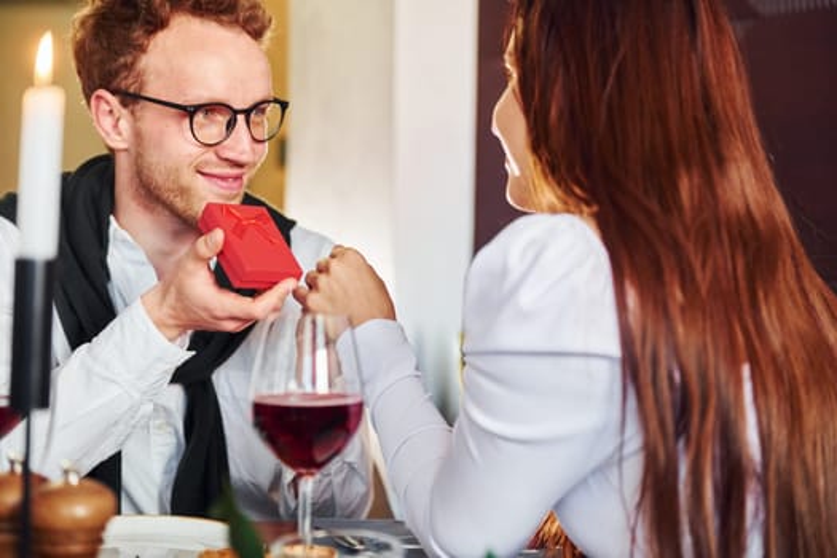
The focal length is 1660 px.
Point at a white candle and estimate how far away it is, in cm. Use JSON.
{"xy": [40, 160], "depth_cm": 99.0}
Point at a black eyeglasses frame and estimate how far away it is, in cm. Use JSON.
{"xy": [216, 104], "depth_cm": 181.3}
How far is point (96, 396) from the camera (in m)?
1.542
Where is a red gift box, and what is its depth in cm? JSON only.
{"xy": [251, 246], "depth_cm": 151.8}
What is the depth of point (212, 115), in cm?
182.4
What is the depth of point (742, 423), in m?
1.194
